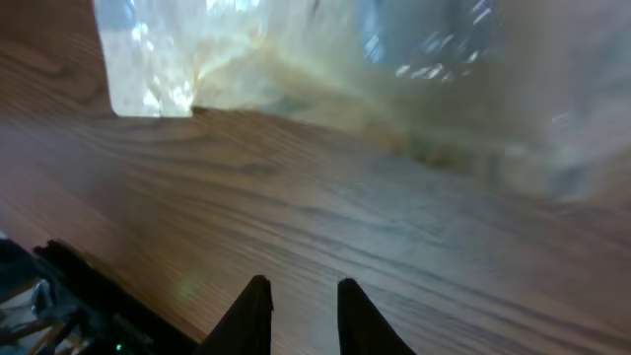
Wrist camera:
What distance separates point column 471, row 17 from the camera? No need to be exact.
5 in
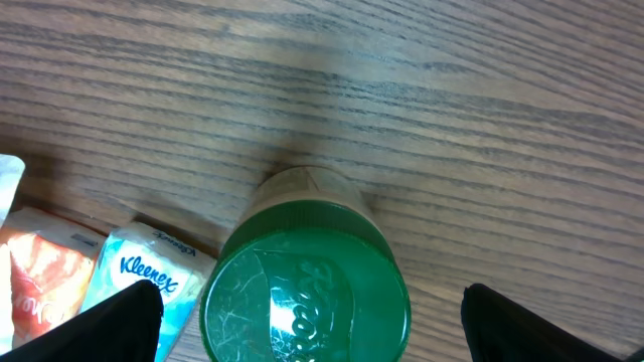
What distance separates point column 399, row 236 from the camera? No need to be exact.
7 in
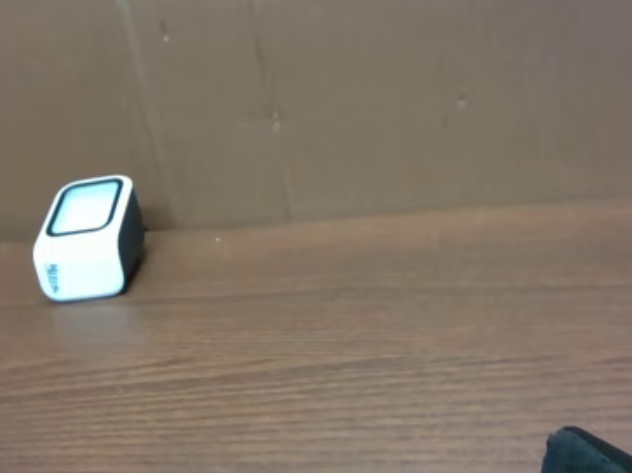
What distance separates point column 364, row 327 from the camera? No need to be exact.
18 in
